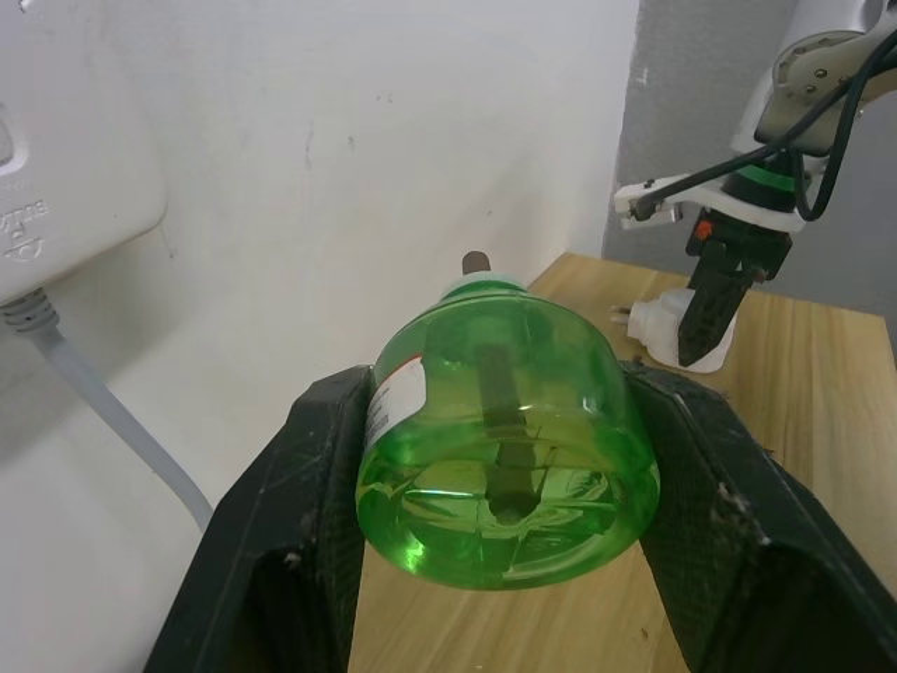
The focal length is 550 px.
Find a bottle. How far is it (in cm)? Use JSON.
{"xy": [509, 470], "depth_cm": 7.5}
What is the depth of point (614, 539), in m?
0.081
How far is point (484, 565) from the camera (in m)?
0.084
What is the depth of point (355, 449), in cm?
7.8
